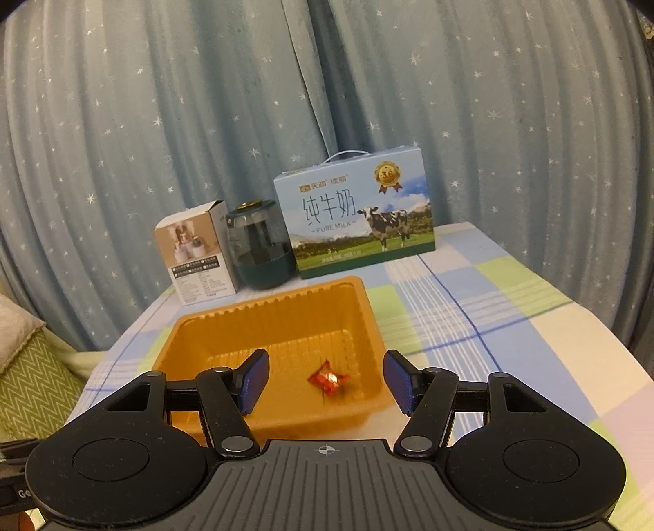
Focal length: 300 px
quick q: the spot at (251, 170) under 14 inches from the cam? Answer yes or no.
No.

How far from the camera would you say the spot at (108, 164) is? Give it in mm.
694 millimeters.

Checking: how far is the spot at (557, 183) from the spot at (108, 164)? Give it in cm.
139.8 centimeters.

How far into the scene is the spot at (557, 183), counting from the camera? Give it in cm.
73.8 centimeters.

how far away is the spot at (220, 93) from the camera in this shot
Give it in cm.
66.2 centimeters.

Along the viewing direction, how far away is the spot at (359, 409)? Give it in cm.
22.7 centimeters.

